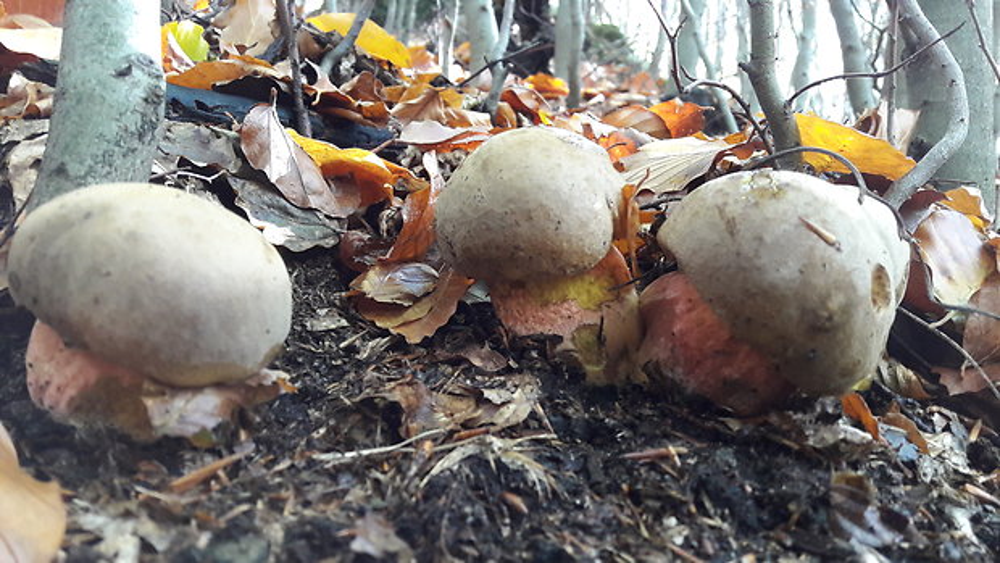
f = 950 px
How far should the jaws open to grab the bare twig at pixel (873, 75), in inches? My estimate is 0.1 in.
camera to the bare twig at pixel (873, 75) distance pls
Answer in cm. Around 39.0 cm.
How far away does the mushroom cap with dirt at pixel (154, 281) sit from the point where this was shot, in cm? Close to 28.5 cm.
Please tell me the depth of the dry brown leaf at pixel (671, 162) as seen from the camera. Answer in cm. 45.3 cm from the camera.
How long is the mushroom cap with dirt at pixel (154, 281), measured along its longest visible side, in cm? I make the mushroom cap with dirt at pixel (154, 281) about 8.8 cm.
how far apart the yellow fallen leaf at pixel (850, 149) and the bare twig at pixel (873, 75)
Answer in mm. Around 53 mm.
